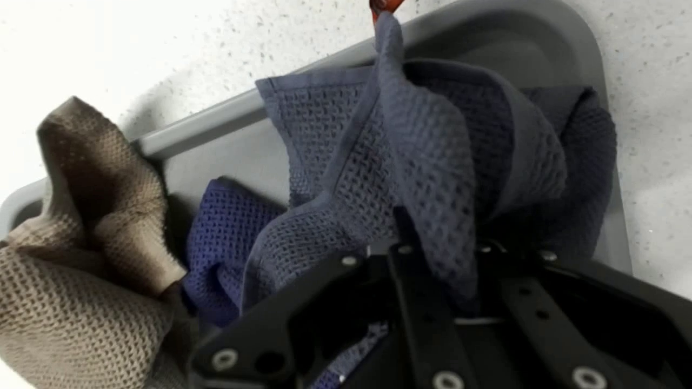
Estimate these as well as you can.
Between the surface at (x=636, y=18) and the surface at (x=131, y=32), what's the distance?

Around 28.3 centimetres, point to point.

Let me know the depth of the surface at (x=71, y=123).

Looks like 21.2 centimetres.

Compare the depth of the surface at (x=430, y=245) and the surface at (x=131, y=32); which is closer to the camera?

The surface at (x=430, y=245) is nearer.

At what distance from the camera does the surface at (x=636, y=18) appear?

Close to 21.3 centimetres.

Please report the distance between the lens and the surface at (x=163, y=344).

Close to 30.1 centimetres.

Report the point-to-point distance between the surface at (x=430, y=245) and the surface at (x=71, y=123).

I'd say 20.5 centimetres.

